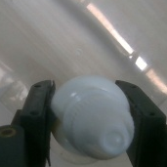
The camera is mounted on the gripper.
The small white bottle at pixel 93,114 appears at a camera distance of 69 mm.
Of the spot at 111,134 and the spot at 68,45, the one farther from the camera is the spot at 68,45.
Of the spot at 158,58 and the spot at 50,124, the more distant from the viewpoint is the spot at 158,58.
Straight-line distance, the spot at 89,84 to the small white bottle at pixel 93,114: 18 mm.
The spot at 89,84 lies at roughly 84 mm from the camera.
